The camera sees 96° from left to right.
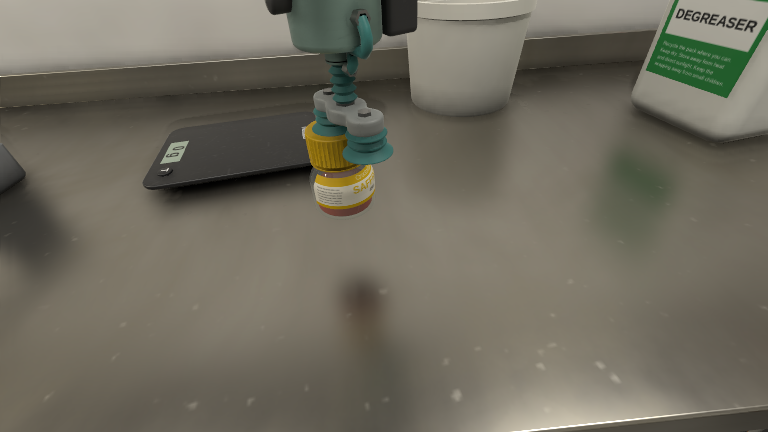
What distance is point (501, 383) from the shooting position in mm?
230

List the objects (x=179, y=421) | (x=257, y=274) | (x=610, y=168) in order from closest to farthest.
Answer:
(x=179, y=421)
(x=257, y=274)
(x=610, y=168)

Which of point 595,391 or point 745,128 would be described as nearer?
point 595,391

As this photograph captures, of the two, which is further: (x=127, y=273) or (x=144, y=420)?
(x=127, y=273)

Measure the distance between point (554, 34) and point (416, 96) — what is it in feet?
1.20

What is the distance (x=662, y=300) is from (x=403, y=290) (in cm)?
20.6

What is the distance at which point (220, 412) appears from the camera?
22.4 cm

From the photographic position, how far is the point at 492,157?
0.46 m

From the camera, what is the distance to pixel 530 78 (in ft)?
2.25

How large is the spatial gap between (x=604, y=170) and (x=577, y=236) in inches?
5.53

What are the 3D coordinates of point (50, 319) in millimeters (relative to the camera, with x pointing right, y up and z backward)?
(-278, -86, -288)

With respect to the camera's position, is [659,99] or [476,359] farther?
[659,99]

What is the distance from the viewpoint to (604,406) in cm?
21.7

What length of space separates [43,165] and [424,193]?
1.804ft

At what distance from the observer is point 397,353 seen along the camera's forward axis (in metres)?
0.25

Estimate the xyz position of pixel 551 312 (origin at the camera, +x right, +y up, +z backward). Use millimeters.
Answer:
(131, -76, -271)

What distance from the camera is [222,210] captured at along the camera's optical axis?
39.4 centimetres

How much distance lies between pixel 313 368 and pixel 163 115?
1.944 ft

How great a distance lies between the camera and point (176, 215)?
1.283 feet

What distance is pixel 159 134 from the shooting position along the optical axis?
1.845 feet

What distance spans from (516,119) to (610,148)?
13.9 centimetres

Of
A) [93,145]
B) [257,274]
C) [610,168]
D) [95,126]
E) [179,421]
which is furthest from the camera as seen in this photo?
[95,126]

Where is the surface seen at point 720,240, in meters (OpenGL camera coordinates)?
(0.314, -0.023, -0.322)
